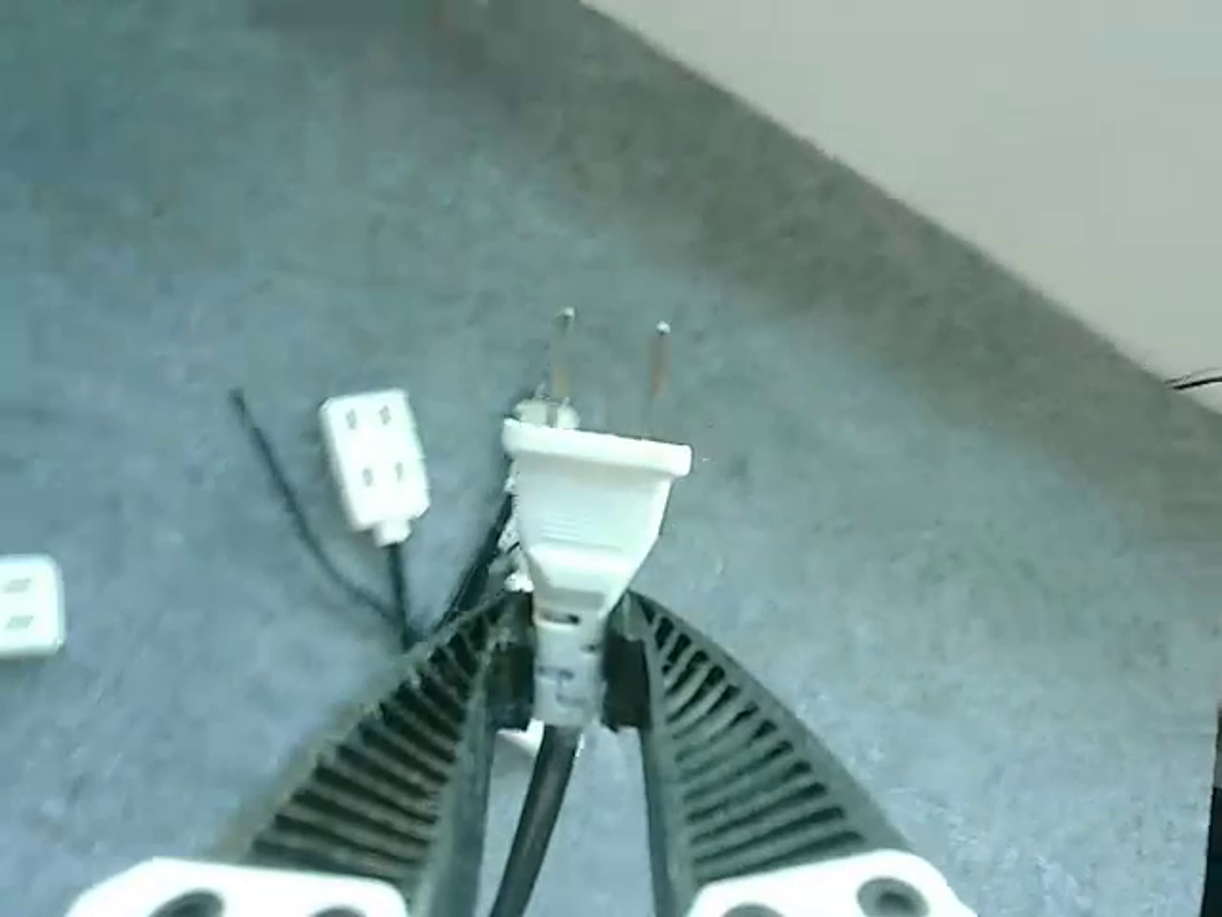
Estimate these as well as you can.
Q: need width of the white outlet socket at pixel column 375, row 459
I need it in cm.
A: ~3.2 cm
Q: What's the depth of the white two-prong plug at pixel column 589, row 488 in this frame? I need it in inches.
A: ~4.5 in
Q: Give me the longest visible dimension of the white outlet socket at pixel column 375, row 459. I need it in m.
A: ~0.058 m
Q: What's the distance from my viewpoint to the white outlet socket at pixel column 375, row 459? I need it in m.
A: ~0.318 m
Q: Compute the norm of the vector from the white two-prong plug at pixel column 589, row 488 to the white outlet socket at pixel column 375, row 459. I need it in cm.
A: ~22.2 cm
